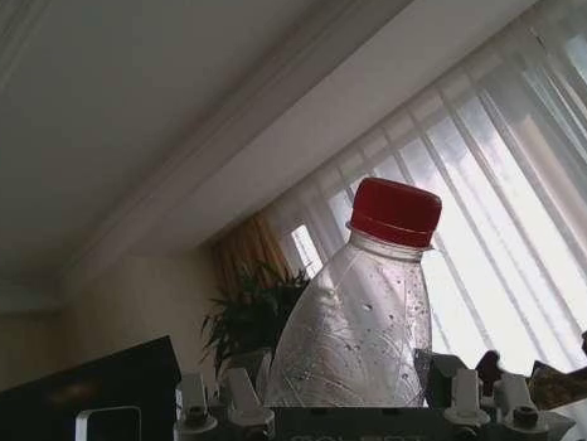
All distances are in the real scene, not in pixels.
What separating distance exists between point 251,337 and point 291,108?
42.97 inches

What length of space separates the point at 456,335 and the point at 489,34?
5.120ft

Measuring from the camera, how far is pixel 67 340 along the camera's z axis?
3369mm

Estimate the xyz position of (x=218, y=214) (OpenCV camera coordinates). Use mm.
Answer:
(-459, -32, 3097)

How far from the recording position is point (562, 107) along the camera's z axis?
7.843 feet

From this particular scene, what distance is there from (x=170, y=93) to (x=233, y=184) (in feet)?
2.147

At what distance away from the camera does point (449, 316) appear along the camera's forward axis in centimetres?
264.1

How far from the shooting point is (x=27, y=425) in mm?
2353

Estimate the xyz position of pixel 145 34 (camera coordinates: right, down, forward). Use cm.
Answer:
(-56.5, -71.2, 196.4)

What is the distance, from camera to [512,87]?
2.552 metres

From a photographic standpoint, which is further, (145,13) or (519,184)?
(519,184)

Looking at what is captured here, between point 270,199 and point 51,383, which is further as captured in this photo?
point 270,199

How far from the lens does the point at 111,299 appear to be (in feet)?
10.145

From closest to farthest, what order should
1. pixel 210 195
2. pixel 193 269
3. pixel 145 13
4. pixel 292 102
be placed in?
pixel 145 13 < pixel 292 102 < pixel 210 195 < pixel 193 269

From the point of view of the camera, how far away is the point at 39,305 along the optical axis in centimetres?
336.2

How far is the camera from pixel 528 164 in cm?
246.6

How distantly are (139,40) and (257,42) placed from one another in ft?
1.696

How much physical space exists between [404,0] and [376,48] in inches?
9.28

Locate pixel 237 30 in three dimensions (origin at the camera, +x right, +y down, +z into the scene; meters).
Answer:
(-0.231, -0.792, 2.125)

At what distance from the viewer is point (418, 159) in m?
2.837

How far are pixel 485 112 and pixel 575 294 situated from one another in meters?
1.044

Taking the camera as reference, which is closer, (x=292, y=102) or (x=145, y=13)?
(x=145, y=13)

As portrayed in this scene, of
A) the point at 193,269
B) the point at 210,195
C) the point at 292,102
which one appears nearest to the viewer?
the point at 292,102
